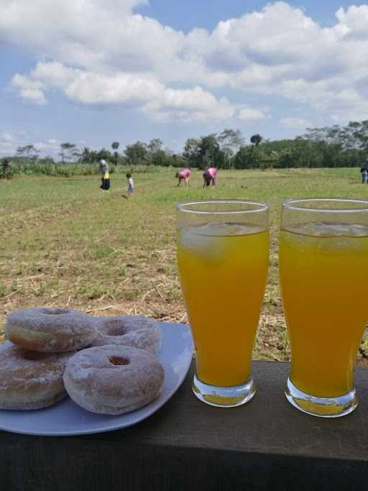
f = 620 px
(1) How much is the width of the tall drinking glass located at 223,292?
Solution: 0.065 m
(2) Estimate the distance between the camera and the glass base located at 321,402.
Solution: 0.495 m
(3) Bigger object, the tall drinking glass located at 223,292 or the sugared donut located at 113,379? answer pls
Solution: the tall drinking glass
(4) Distance, the sugared donut located at 113,379 to the glass rim located at 222,201?
Solution: 0.169 m
(5) distance the glass base located at 321,402 and the tall drinking glass located at 223,292
Solution: 0.120 m
(6) Figure out the length of the glass rim located at 222,201.
Solution: 0.075 m
